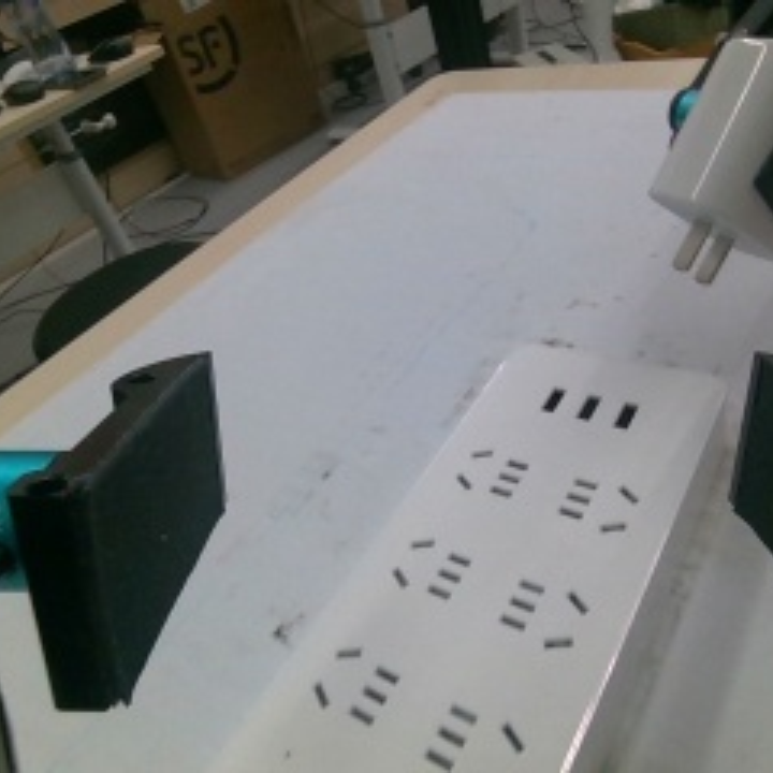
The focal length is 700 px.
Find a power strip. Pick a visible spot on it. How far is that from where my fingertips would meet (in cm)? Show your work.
Where the fingertips would meet: at (475, 433), depth ≈ 11.4 cm
Power strip: at (468, 668), depth ≈ 19.3 cm
Ahead = object depth − fingertip depth = 19.3 − 11.4 = 7.9 cm
Right of the fingertips ≈ 0.5 cm
Down from the fingertips ≈ 7.0 cm
Total distance = √(ahead² + right² + down²) = √(7.9² + 0.5² + 7.0²) = 10.6 cm
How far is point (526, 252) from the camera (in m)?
0.408
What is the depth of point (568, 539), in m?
0.217
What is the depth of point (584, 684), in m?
0.183
